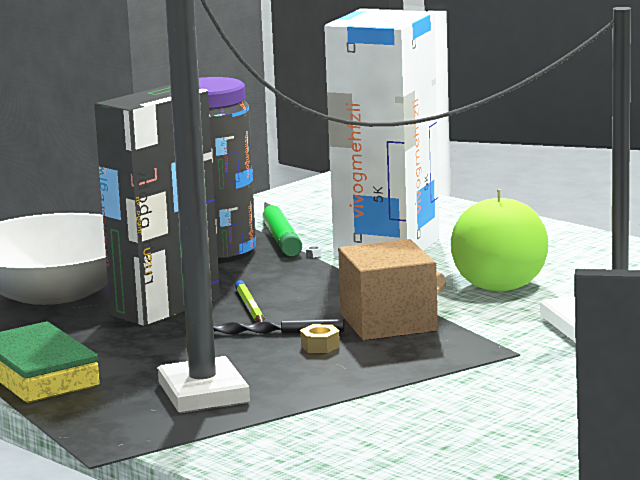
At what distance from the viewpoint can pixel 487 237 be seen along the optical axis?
153.5cm

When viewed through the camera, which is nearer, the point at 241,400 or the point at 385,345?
the point at 241,400

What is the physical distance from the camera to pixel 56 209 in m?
3.207

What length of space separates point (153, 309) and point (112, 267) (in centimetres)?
4.7

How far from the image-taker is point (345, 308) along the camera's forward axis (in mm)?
1512

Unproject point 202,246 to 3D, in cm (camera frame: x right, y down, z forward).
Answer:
(-8.2, 0.5, 133.7)

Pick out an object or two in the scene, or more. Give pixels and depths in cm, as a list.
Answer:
- marker [282, 230]: 169.4 cm

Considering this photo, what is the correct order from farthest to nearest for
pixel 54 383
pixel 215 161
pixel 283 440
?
pixel 215 161
pixel 54 383
pixel 283 440

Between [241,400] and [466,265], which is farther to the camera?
[466,265]

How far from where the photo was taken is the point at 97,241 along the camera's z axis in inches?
65.28

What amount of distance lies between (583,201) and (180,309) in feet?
10.877

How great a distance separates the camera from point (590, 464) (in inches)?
40.88

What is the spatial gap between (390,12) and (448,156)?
1242 mm

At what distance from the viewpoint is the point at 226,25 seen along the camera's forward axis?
10.183 ft

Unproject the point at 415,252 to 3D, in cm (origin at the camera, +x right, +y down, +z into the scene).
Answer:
(7.4, 1.0, 149.1)

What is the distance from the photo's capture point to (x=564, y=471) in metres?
1.230

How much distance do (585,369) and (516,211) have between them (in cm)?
55.0

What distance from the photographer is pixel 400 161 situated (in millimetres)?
1626
